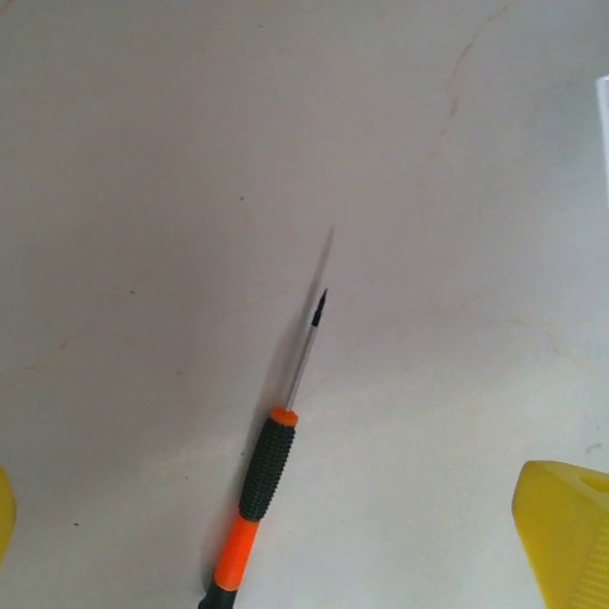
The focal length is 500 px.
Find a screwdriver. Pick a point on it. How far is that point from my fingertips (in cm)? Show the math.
Where the fingertips would meet: at (262, 489), depth ≈ 9.4 cm
Screwdriver: at (274, 440), depth ≈ 19.1 cm
Ahead = object depth - fingertip depth = 19.1 - 9.4 = 9.7 cm
Right of the fingertips ≈ 0.6 cm
Down from the fingertips ≈ 1.8 cm
Straight-line distance = √(ahead² + right² + down²) = √(9.7² + 0.6² + 1.8²) = 9.9 cm
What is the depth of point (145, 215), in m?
0.170
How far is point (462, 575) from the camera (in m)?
0.249
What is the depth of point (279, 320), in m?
0.191
